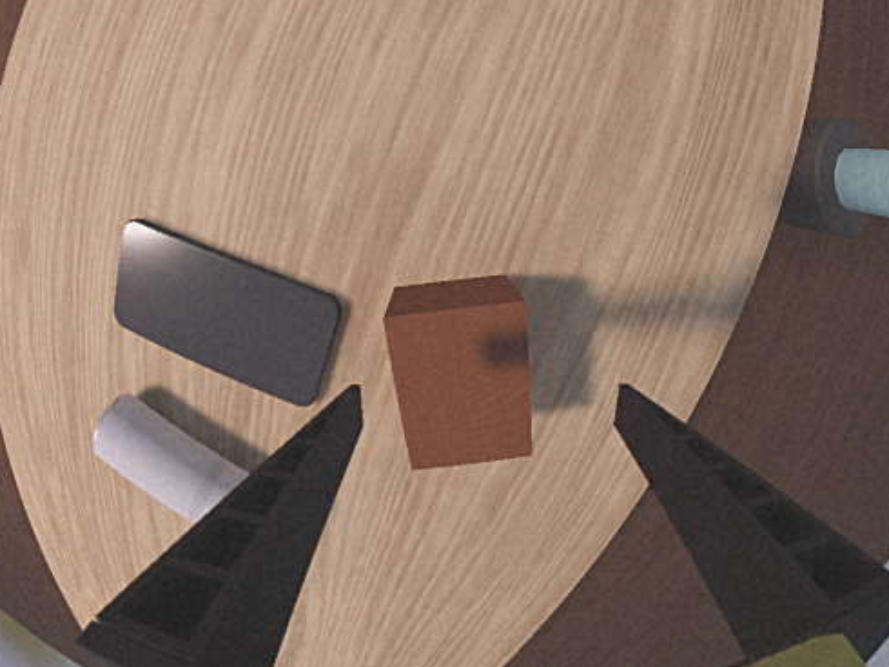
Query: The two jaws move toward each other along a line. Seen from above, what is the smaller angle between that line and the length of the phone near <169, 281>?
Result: Roughly 22 degrees.
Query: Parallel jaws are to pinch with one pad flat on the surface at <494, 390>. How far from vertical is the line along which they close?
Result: Roughly 0 degrees.
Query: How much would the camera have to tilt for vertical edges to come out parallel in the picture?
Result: Roughly 70 degrees.
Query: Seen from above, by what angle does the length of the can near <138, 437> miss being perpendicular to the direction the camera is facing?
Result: Roughly 33 degrees.
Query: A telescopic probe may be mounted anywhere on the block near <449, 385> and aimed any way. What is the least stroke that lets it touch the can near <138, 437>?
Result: Roughly 11.1 centimetres.
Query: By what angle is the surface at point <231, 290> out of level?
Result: Roughly 0 degrees.
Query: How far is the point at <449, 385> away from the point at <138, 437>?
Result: Roughly 20.8 centimetres.
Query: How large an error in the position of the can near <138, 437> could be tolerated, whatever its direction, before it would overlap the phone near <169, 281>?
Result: Roughly 4.4 centimetres.
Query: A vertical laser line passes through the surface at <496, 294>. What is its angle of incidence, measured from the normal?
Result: Roughly 90 degrees.
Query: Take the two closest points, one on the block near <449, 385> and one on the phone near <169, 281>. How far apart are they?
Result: Roughly 3.1 centimetres.
